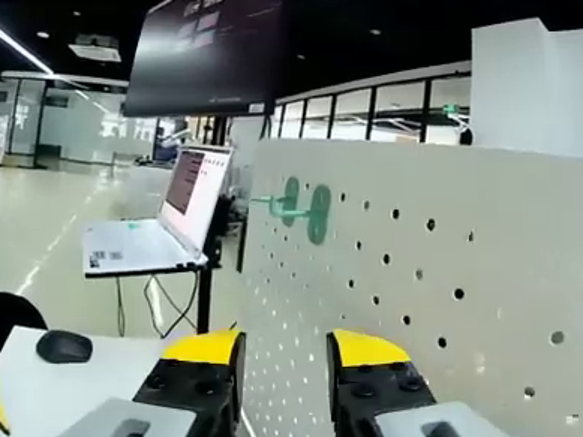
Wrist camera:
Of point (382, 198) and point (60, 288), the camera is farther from point (60, 288).
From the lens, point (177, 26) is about 2.1 ft away.
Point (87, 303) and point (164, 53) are 6.1 ft apart.
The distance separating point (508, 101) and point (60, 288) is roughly 12.4 ft.
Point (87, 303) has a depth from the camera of 5.9 ft.
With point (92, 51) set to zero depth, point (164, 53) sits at -10.3 ft.
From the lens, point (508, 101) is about 6.7 ft away.
